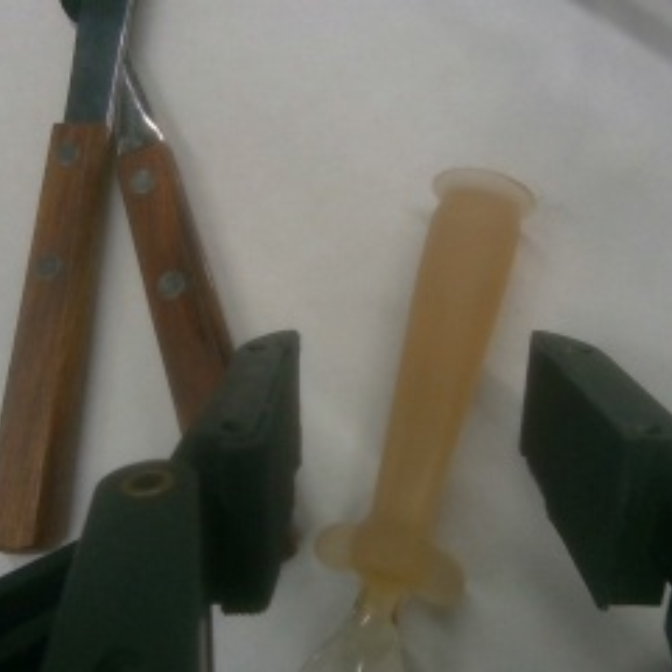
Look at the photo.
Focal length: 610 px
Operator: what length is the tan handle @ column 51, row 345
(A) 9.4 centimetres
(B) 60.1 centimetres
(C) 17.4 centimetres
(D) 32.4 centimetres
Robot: (A) 9.4 centimetres
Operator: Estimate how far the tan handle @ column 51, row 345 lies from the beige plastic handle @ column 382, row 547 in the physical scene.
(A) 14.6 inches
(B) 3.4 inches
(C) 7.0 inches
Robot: (B) 3.4 inches
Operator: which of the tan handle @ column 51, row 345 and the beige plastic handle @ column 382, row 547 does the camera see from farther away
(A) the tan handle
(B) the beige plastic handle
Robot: (A) the tan handle
